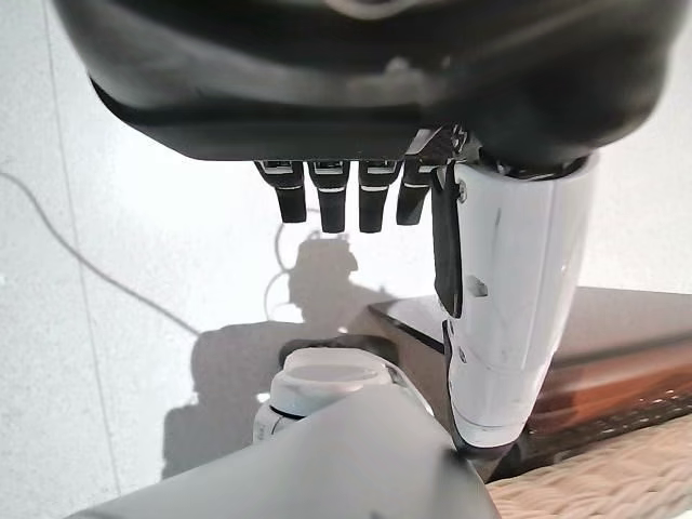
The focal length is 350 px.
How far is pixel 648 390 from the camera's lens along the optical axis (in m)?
0.22

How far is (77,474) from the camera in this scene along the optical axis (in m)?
0.47

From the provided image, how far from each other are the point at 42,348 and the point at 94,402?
0.337ft

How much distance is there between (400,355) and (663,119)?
24.53 inches

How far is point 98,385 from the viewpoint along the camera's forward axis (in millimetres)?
483

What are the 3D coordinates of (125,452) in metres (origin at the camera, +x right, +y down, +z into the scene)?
(-0.315, 0.273, 0.478)

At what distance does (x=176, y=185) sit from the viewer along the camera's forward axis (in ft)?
1.75

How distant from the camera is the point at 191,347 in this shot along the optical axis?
50.6 cm

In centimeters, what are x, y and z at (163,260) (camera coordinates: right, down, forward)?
(-28.2, 1.0, 51.5)

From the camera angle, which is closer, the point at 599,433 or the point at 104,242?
the point at 599,433

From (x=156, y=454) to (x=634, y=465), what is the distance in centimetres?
54.5

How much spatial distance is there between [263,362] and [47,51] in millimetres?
570

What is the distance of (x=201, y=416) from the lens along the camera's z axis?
1.626ft

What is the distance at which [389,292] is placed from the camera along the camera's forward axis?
0.56m

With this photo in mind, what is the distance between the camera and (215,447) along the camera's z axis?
493 mm

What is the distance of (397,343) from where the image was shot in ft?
1.78

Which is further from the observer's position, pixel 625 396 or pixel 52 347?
pixel 52 347

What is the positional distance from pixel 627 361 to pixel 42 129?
73.9 centimetres

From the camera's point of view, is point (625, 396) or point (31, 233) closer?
point (625, 396)

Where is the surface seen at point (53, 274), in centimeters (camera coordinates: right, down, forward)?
(-42.5, 3.0, 49.1)

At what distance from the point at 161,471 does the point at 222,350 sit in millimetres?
177
